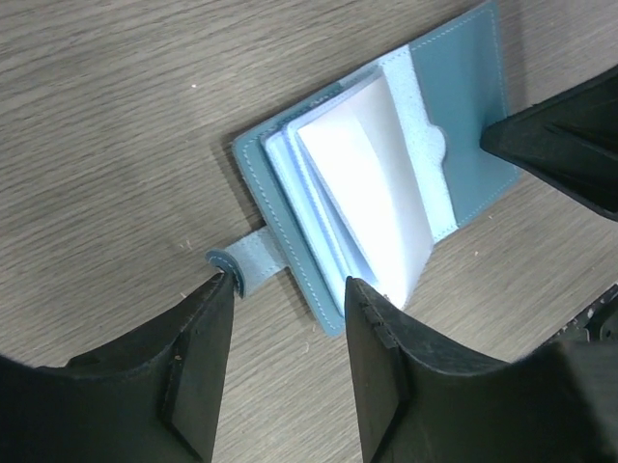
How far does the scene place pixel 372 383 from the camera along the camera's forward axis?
0.095 metres

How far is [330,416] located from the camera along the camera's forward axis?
23.1 centimetres

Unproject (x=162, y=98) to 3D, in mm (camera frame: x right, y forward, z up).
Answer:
(-55, 155, 50)

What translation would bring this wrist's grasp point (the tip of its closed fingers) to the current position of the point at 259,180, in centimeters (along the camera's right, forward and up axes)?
(-1.2, 1.8, 3.9)

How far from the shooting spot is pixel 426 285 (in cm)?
24.5

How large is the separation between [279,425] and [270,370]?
0.034 meters

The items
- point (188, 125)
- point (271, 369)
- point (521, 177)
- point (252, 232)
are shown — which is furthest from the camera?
point (521, 177)

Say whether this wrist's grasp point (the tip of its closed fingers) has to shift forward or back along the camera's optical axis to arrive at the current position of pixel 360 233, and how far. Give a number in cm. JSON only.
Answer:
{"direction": "forward", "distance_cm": 2.9}

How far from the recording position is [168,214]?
0.165 metres

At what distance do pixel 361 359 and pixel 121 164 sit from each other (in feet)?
0.366

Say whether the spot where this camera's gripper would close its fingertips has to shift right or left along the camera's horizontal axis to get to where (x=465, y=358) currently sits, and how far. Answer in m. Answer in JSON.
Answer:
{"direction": "right", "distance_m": 0.036}

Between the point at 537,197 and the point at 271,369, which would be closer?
the point at 271,369

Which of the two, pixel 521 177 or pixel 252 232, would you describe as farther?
pixel 521 177

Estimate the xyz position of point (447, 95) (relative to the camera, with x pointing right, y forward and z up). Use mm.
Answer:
(70, 214, 69)

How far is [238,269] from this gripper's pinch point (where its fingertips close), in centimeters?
4.1

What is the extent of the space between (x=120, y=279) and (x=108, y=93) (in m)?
0.070

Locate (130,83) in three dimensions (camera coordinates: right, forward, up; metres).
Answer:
(-0.065, 0.149, 0.054)

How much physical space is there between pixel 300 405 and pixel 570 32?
0.889 feet

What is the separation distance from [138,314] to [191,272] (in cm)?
2.7

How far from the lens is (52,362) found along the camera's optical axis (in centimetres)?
15.6

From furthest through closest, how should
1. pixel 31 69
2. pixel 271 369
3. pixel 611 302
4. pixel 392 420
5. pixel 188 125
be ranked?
1. pixel 611 302
2. pixel 271 369
3. pixel 188 125
4. pixel 31 69
5. pixel 392 420

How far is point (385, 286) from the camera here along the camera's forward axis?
0.638ft

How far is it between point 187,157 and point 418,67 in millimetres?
118

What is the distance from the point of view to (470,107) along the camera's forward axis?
223mm

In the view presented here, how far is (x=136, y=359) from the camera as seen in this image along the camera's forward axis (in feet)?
0.239

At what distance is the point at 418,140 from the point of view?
0.211 meters

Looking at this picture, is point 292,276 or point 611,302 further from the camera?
point 611,302
